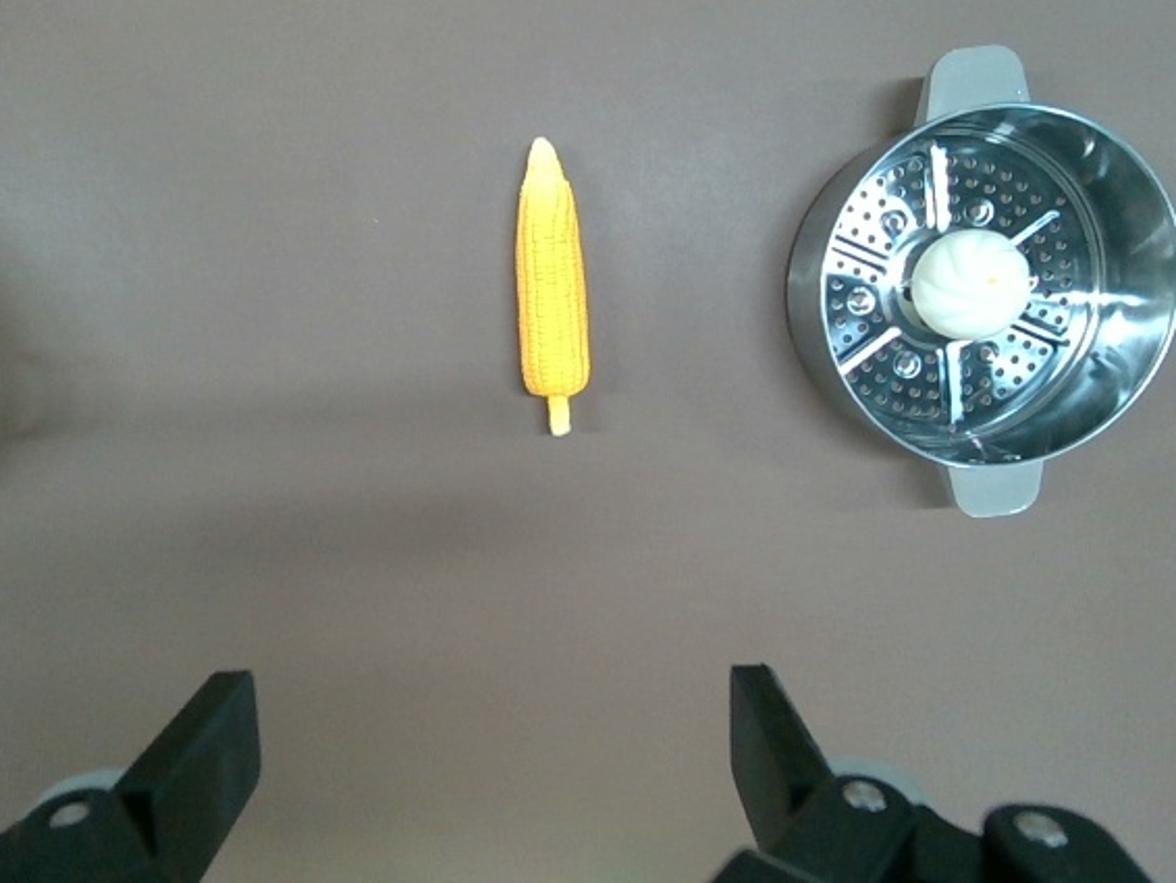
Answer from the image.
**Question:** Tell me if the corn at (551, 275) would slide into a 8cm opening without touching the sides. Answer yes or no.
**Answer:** yes

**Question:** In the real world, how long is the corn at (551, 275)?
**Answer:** 21.0cm

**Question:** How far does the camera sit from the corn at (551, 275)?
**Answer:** 55.6cm

